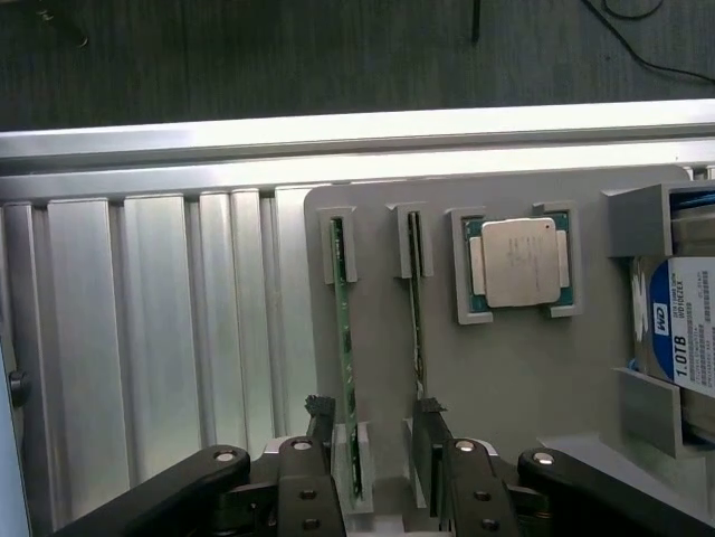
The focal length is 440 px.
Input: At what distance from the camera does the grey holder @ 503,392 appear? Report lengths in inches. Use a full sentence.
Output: The range from the camera to the grey holder @ 503,392 is 9.1 in.
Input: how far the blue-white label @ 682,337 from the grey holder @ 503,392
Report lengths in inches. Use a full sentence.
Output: The blue-white label @ 682,337 and the grey holder @ 503,392 are 3.3 in apart.
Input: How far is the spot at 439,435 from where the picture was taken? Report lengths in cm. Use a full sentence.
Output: Relative to the camera, the spot at 439,435 sits at a depth of 11.8 cm.
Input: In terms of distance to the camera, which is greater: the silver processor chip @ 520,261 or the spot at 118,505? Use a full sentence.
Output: Of the silver processor chip @ 520,261 and the spot at 118,505, the one sitting further away is the silver processor chip @ 520,261.
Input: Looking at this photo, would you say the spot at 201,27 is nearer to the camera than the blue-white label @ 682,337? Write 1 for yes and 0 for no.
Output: 0
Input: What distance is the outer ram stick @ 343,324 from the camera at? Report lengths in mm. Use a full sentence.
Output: The outer ram stick @ 343,324 has a depth from the camera of 209 mm.
